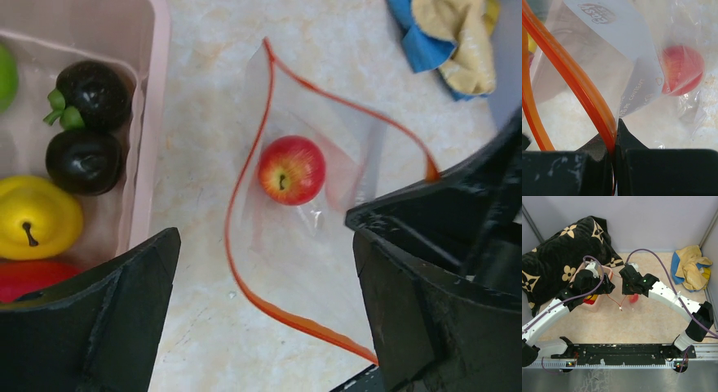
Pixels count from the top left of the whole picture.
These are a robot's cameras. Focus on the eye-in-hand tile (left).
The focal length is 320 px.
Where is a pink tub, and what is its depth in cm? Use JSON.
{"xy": [159, 98], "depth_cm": 21.7}
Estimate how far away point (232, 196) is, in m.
0.382
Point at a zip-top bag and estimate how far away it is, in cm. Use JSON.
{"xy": [343, 147], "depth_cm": 45.7}
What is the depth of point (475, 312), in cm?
6.3
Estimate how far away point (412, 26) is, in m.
0.497
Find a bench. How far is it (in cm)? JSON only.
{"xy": [196, 326], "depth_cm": 34.8}
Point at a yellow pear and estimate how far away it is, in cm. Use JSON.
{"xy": [37, 216], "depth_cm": 22.8}
